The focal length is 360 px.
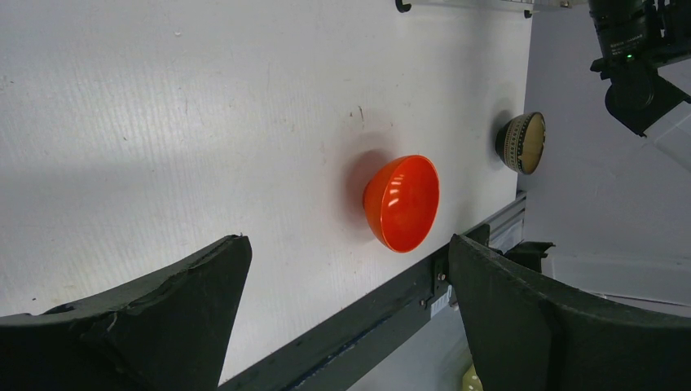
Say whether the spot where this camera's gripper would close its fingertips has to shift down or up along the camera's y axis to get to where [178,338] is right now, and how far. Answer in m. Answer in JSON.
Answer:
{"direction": "down", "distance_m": 0.017}

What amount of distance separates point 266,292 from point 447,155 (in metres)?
0.33

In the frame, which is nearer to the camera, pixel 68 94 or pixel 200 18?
pixel 68 94

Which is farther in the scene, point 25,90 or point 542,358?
point 25,90

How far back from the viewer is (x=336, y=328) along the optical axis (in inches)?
16.98

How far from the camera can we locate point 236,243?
0.14 m

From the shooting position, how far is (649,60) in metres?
0.39

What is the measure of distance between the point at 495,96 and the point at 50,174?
0.60m

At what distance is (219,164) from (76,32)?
122mm

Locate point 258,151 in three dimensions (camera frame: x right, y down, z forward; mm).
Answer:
(-82, -42, 313)

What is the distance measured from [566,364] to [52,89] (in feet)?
0.92

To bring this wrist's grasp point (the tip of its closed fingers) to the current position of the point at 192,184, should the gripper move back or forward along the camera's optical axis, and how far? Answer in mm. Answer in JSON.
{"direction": "forward", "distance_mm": 129}

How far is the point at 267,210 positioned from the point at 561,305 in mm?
285

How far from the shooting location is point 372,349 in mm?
492

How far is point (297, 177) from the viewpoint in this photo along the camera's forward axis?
34.7 centimetres

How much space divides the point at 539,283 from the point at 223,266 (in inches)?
3.83

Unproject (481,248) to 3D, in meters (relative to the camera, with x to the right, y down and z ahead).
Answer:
(0.045, 0.017, 0.121)

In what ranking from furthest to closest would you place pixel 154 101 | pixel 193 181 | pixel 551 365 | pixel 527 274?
pixel 193 181 → pixel 154 101 → pixel 527 274 → pixel 551 365

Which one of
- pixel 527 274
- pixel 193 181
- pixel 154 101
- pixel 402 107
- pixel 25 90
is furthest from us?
pixel 402 107

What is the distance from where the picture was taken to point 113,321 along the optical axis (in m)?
0.07

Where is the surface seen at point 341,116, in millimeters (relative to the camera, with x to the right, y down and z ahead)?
(-10, -87, 372)

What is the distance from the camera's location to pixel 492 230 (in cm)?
70.9

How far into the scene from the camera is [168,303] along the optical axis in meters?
0.09

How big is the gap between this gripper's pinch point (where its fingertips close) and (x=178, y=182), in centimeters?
18.1

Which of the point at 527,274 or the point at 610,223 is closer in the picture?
the point at 527,274

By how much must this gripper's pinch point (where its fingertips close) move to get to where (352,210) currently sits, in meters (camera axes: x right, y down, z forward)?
(0.003, -0.005, 0.261)

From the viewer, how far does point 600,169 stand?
2.352ft
